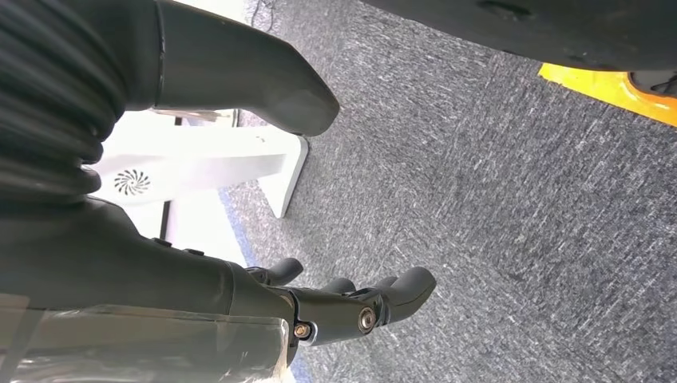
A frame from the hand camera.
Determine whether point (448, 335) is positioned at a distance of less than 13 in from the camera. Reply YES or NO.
NO
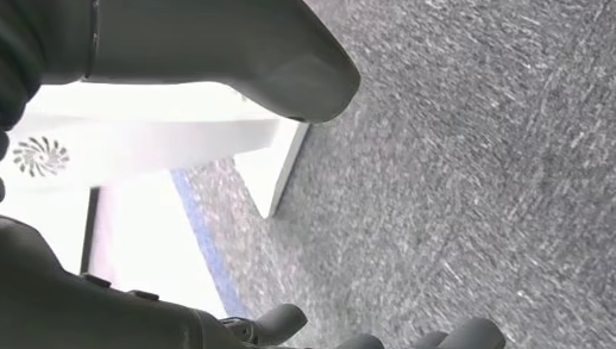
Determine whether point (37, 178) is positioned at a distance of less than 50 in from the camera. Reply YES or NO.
YES
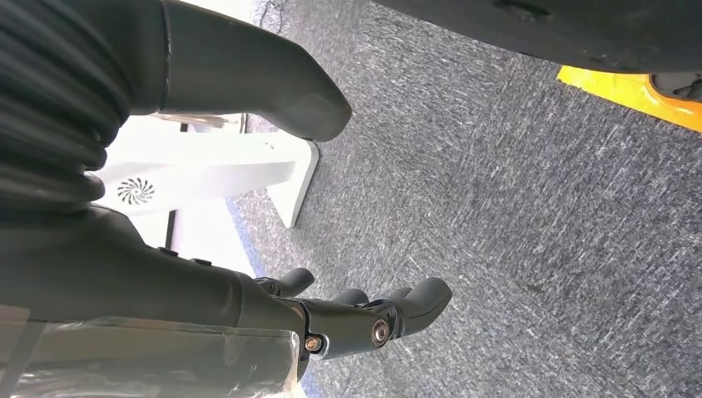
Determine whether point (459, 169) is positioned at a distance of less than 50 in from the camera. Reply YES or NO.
YES
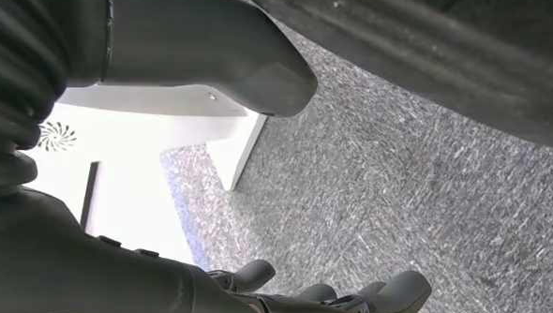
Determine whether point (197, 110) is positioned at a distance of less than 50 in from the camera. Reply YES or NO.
YES
